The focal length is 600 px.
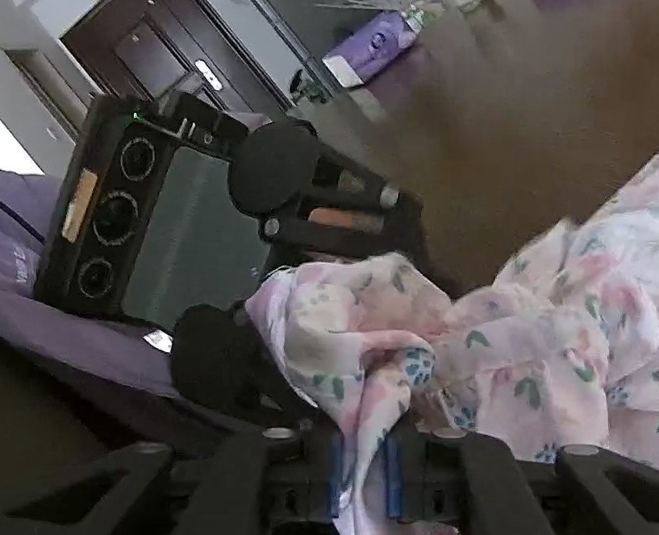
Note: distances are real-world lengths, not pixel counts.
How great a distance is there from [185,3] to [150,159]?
4085 millimetres

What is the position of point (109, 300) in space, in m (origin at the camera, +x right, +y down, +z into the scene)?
(-0.106, 0.016, 0.276)

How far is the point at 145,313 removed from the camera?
0.936 ft

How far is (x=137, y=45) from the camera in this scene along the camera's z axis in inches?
155.63

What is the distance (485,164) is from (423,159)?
0.101m

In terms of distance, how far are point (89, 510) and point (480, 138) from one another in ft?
1.534

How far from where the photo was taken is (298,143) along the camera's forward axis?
0.933 feet

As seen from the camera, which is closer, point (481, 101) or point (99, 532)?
point (99, 532)

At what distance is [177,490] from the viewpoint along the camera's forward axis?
0.082m

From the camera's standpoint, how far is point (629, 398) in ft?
0.623

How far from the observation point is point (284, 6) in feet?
10.314

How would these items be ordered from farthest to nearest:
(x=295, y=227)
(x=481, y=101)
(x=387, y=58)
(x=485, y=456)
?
(x=387, y=58), (x=481, y=101), (x=295, y=227), (x=485, y=456)

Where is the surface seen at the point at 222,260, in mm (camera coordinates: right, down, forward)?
(-53, -3, 295)

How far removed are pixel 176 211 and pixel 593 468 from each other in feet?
0.797

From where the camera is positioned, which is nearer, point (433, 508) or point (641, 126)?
point (433, 508)

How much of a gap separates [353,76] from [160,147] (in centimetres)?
82.7

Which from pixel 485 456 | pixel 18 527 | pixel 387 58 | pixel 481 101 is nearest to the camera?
pixel 18 527

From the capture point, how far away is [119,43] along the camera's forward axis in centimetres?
394.9

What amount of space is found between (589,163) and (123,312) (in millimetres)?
282

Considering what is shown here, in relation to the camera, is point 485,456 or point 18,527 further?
point 485,456

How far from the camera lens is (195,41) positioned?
3921 millimetres

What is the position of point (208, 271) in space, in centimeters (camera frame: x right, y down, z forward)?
(-6.0, 0.2, 29.3)

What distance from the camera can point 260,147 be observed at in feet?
0.958
